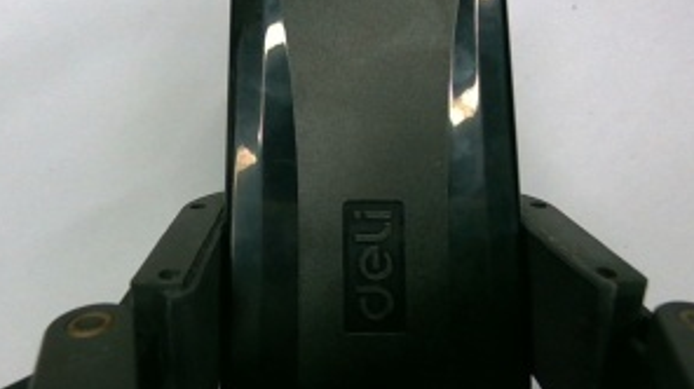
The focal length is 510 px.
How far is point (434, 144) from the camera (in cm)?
7.8
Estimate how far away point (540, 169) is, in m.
0.133
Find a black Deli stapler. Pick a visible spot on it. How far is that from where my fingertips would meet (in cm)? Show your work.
Where the fingertips would meet: at (364, 226), depth ≈ 11.4 cm
Black Deli stapler: at (369, 202), depth ≈ 7.7 cm
Ahead = object depth - fingertip depth = 7.7 - 11.4 = -3.7 cm
Right of the fingertips ≈ -0.2 cm
Down from the fingertips ≈ -0.6 cm
Straight-line distance = √(ahead² + right² + down²) = √((-3.7)² + (-0.2)² + (-0.6)²) = 3.8 cm
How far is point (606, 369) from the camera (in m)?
0.062
